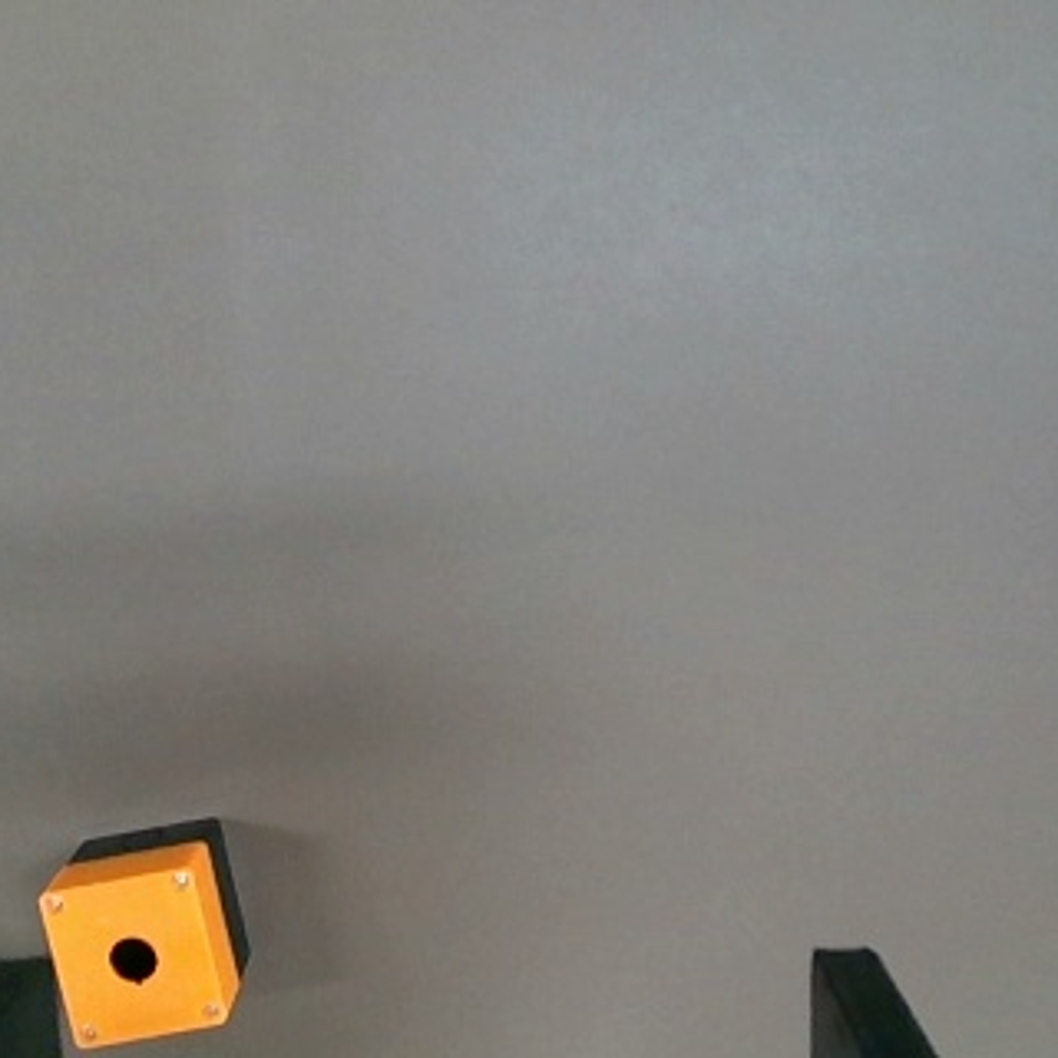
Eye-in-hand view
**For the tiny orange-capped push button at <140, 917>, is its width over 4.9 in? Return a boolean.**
false

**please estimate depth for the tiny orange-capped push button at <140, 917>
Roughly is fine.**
59 cm

